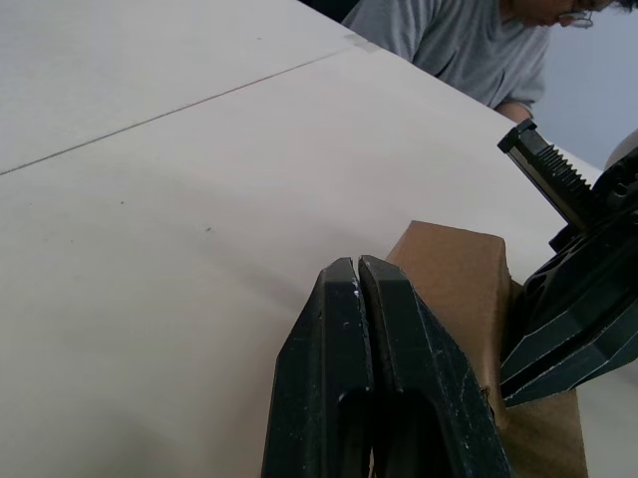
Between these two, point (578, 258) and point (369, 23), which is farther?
point (369, 23)

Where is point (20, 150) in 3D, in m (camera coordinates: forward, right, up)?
(0.169, -0.130, 0.038)

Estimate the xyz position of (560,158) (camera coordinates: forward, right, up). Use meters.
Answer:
(0.146, 0.091, 0.030)

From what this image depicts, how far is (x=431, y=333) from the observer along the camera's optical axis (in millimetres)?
67

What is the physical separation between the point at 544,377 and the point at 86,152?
20.3 centimetres

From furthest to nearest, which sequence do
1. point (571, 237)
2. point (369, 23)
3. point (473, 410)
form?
point (369, 23) → point (571, 237) → point (473, 410)

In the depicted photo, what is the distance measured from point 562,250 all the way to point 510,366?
6.1 centimetres

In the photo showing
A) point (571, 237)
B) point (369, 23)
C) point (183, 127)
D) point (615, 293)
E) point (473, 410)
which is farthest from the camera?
point (369, 23)

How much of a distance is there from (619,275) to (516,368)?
3.6 cm

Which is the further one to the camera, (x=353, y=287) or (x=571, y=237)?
(x=571, y=237)

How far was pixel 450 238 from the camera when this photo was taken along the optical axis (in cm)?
12.8

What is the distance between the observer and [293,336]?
67 millimetres

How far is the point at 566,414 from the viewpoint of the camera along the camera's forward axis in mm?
97

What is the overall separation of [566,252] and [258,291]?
11.4 centimetres

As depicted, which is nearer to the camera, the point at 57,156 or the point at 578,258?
the point at 578,258

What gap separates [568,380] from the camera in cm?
9.7

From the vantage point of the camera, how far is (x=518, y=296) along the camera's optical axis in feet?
0.385

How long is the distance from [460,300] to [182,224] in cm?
12.5

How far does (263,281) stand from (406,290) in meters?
0.104

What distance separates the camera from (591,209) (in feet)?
0.439

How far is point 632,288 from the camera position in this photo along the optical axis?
0.100 meters

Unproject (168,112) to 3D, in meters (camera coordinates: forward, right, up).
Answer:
(0.233, -0.089, 0.076)

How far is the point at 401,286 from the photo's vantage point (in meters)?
0.075
